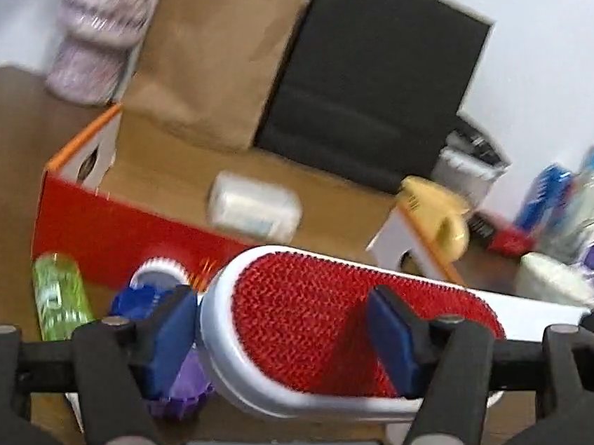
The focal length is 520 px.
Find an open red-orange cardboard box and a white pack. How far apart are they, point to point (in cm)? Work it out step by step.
Open red-orange cardboard box: pixel (147, 237), depth ≈ 33.3 cm
White pack: pixel (254, 209), depth ≈ 50.7 cm
Offset across the image ≈ 6.0 cm
Depth offset = 50.7 − 33.3 = 17.4 cm
Total distance = √(offset across the image² + depth offset²) = √(6.0² + 17.4²) = 18.4 cm
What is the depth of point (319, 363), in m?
0.131
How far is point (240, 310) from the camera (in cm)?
13.3
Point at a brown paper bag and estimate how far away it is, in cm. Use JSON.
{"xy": [217, 51], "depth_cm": 73.9}
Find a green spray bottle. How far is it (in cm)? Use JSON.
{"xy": [56, 294], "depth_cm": 27.5}
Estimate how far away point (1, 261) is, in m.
0.322
